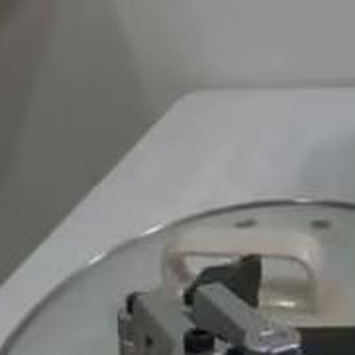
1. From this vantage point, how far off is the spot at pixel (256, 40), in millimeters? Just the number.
708
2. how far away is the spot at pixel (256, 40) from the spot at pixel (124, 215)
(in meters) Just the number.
0.279
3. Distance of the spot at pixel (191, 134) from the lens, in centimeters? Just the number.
64.6
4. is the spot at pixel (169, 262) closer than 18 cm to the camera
No
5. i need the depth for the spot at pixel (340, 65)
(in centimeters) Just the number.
68.5
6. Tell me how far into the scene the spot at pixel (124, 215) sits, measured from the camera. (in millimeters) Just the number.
531
